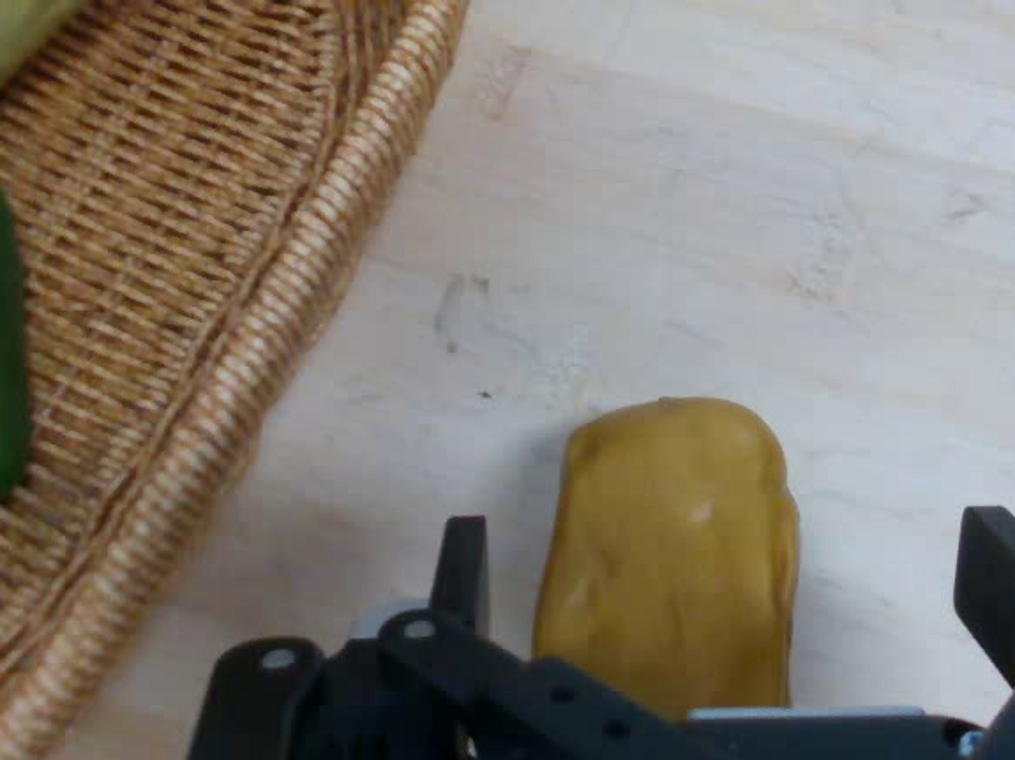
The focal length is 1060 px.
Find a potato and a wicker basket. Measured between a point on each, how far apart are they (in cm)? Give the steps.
Potato: pixel (671, 547), depth ≈ 20.9 cm
Wicker basket: pixel (246, 351), depth ≈ 18.9 cm
Difference across the image ≈ 8.6 cm
Depth difference = 20.9 - 18.9 = 2.0 cm
Distance = √(difference across the image² + depth difference²) = √(8.6² + 2.0²) = 8.8 cm
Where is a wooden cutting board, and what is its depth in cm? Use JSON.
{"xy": [830, 212], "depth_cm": 27.7}
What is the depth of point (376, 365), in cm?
26.8
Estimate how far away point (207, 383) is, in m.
0.188
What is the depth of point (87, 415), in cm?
26.1
